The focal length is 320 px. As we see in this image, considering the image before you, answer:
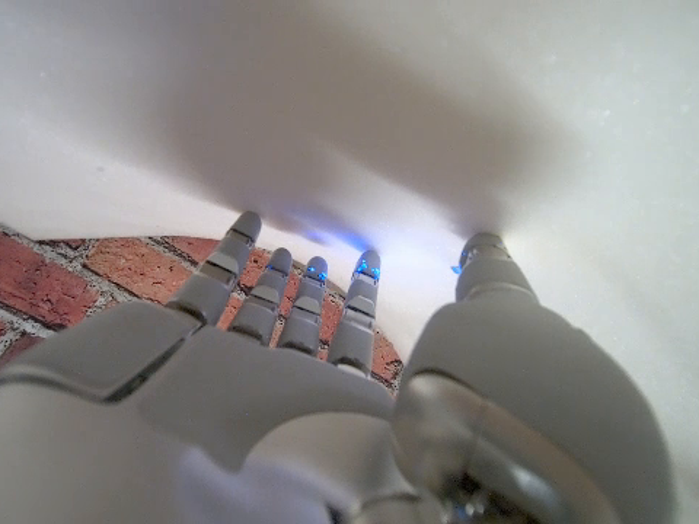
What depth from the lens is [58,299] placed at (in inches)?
13.06

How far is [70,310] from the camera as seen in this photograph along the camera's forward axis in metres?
0.335

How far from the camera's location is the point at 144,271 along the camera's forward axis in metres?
0.371

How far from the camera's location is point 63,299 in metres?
0.333

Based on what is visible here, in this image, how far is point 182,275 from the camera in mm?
388

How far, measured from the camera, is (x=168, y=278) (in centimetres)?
38.0

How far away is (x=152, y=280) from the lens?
0.373 meters
